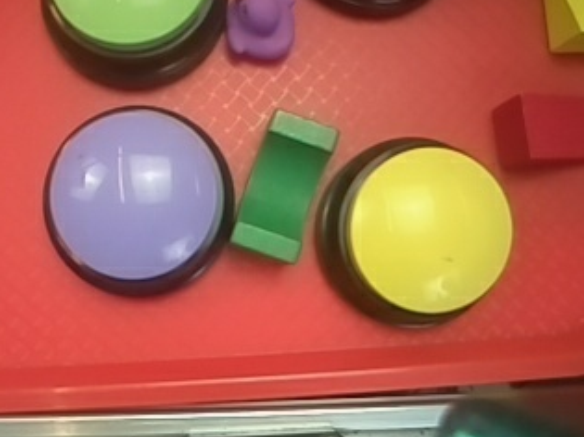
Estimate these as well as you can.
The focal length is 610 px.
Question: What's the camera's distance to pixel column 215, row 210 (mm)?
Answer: 264 millimeters

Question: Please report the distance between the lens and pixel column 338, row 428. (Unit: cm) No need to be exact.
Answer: 28 centimeters

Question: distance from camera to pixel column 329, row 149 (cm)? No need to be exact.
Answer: 27 centimeters

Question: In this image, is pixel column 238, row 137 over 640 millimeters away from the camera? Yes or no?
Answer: no

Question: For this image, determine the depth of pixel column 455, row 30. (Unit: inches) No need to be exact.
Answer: 13 inches

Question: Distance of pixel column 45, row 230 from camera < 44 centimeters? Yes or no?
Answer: yes

